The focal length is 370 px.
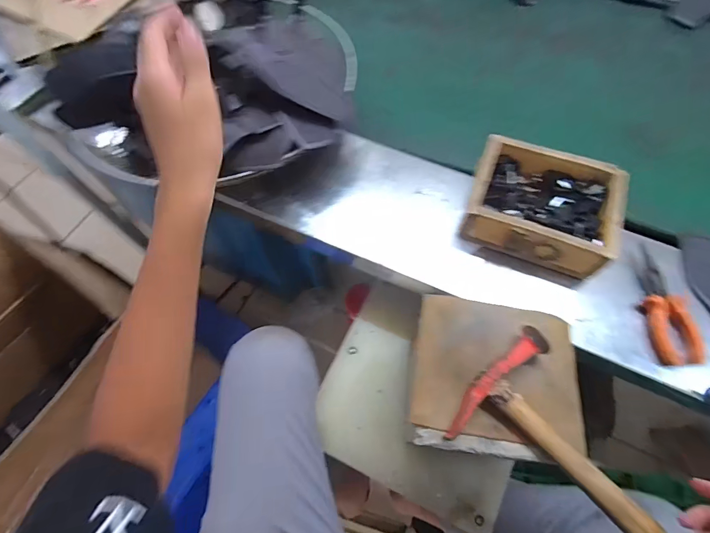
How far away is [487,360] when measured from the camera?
419 millimetres

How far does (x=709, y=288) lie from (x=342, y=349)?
0.492 meters

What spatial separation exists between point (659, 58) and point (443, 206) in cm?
50.3

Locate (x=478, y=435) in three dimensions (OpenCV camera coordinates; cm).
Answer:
(12.8, 17.5, 38.6)

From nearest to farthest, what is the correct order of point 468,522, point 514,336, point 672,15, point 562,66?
point 514,336 < point 468,522 < point 562,66 < point 672,15

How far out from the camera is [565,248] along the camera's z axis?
457mm

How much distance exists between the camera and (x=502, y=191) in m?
0.530

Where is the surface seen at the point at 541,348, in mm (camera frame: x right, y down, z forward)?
(196, 86, 392)

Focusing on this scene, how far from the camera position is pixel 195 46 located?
0.984 ft

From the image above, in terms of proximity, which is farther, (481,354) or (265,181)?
(265,181)

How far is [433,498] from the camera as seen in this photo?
0.494m

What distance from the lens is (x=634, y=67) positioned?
660 millimetres

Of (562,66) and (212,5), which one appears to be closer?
(212,5)

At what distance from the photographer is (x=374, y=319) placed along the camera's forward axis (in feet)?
1.939

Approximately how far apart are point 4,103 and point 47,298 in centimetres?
37.0

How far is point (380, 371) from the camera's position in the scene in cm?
56.0

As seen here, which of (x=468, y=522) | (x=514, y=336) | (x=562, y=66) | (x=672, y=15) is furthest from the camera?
(x=672, y=15)

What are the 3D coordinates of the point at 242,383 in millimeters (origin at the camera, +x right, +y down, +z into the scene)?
(-134, 140, 446)

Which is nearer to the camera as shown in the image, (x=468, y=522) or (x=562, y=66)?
(x=468, y=522)

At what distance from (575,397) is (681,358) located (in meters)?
0.148

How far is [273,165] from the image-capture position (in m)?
0.483

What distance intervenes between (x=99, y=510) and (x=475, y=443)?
1.066ft

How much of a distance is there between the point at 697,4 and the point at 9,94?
1267mm
